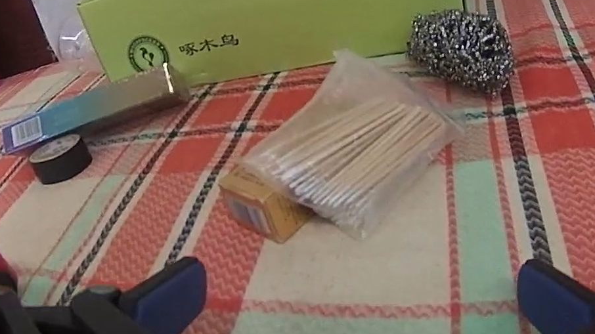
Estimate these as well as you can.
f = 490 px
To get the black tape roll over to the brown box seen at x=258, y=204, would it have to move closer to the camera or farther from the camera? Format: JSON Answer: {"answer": "closer"}
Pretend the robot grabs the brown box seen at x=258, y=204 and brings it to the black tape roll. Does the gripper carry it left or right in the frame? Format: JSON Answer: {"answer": "left"}
